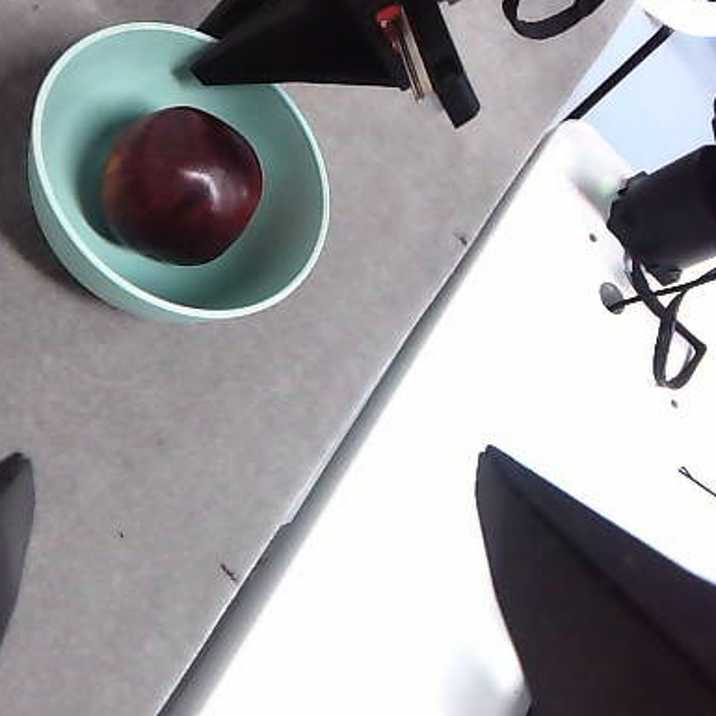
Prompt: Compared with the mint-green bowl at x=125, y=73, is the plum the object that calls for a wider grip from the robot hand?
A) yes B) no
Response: B

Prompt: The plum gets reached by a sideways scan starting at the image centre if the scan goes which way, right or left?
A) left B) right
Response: A

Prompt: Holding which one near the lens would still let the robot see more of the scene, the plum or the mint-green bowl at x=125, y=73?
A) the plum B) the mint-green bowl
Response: A

